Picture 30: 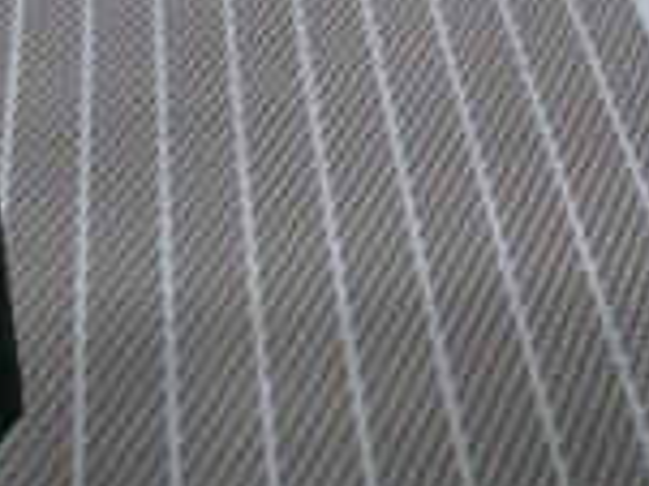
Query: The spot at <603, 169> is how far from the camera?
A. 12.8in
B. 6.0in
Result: B. 6.0in
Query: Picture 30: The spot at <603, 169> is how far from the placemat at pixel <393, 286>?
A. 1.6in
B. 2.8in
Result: A. 1.6in
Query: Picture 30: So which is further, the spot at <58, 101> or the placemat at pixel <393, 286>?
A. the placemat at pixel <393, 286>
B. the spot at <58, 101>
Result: B. the spot at <58, 101>
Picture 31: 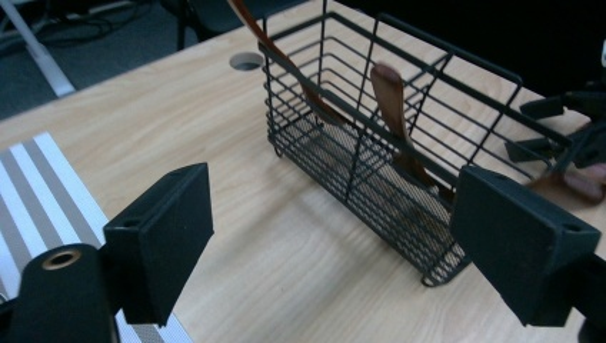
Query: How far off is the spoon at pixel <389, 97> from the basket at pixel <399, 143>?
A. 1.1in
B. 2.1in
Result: A. 1.1in
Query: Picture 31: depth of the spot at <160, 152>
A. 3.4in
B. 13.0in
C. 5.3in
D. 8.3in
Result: B. 13.0in
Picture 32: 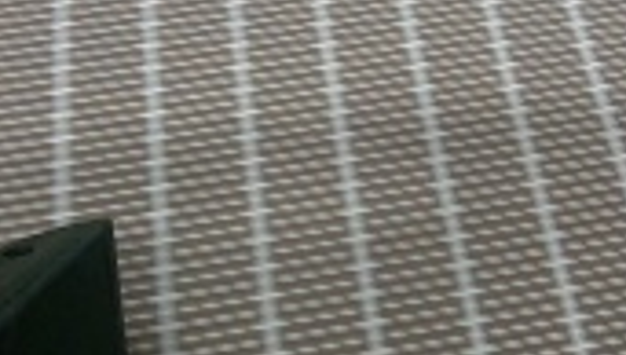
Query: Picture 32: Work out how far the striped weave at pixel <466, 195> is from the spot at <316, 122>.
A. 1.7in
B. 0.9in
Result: B. 0.9in
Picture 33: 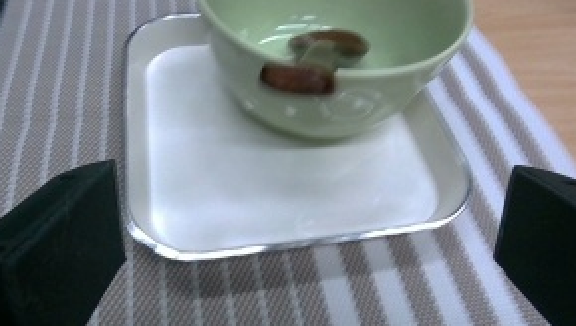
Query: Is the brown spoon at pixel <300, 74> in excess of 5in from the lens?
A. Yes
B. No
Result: A. Yes
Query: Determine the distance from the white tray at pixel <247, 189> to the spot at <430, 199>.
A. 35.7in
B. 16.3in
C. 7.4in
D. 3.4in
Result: D. 3.4in
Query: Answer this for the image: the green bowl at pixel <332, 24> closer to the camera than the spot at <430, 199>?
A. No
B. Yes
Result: A. No
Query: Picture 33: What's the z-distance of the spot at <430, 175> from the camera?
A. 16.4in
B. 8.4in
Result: B. 8.4in
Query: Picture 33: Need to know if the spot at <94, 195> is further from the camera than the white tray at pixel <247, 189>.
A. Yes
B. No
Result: B. No
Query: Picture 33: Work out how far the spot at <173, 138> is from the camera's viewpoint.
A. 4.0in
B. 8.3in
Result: B. 8.3in
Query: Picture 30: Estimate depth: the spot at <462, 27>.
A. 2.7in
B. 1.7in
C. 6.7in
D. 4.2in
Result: C. 6.7in
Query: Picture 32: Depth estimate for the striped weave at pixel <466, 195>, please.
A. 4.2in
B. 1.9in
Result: A. 4.2in
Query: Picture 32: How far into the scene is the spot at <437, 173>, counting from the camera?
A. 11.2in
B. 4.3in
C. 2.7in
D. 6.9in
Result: B. 4.3in
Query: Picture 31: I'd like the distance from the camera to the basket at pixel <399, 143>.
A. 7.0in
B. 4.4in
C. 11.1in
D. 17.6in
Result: A. 7.0in
